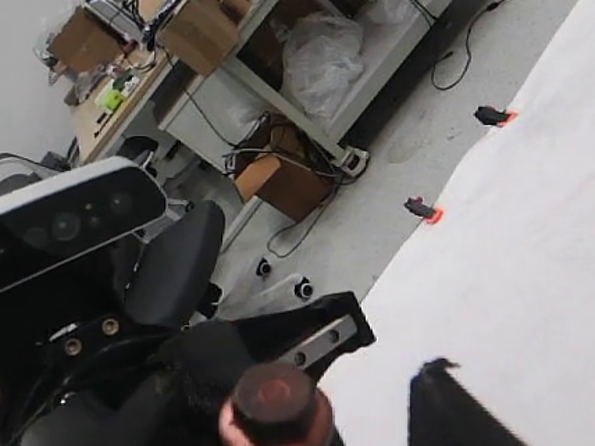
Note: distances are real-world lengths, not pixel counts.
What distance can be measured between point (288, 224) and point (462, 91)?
88.1 cm

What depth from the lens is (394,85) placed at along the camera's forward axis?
282.9 cm

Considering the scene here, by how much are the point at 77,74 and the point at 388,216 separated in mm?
2145

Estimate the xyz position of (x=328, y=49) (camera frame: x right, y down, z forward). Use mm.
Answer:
(127, -706, 2771)

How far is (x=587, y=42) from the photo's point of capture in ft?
2.318

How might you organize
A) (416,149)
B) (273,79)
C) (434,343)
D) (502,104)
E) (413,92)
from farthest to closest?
(273,79), (413,92), (416,149), (502,104), (434,343)

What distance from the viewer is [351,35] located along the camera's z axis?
2849mm

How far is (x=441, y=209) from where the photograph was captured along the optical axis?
733 millimetres

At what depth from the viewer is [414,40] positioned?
2.612 meters

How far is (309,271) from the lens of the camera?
247.0cm

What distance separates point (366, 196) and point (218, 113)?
2.690 ft

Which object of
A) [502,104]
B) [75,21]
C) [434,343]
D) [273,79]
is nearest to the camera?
[434,343]

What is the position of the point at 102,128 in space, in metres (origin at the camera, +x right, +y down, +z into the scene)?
(-0.824, -0.399, 2.873)

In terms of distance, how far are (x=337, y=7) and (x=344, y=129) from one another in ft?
2.638

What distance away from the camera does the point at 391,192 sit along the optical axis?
92.50 inches

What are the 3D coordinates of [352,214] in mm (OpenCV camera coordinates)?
(198, -30, 2467)

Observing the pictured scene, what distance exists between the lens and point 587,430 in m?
0.468

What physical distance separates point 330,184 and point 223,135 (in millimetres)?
575

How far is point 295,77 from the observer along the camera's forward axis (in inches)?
111.19

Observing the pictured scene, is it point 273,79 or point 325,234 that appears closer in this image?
point 325,234

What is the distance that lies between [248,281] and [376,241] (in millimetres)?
727

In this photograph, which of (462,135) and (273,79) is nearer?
(462,135)

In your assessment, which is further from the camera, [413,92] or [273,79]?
[273,79]
